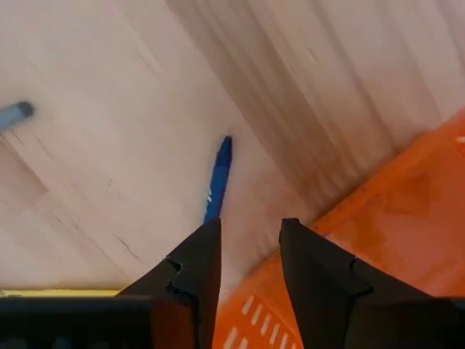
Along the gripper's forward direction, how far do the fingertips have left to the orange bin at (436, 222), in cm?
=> about 4.3 cm
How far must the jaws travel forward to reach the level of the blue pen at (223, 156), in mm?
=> about 50 mm
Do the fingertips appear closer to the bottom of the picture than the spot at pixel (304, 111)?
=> yes
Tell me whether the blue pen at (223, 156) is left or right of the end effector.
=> left
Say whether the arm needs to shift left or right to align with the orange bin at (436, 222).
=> right
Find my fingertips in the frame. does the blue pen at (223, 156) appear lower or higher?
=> higher
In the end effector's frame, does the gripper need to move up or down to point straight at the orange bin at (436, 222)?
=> down
